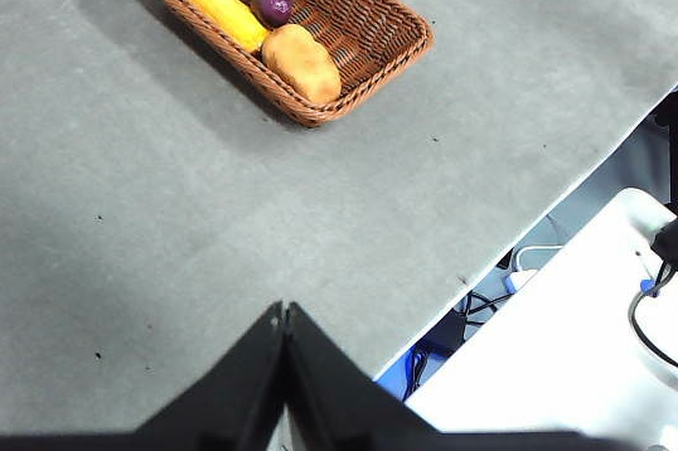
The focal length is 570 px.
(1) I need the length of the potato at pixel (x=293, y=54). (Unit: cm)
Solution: I'd say 9.0 centimetres.
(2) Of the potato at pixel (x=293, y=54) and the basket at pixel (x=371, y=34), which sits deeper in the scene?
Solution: The basket is farther.
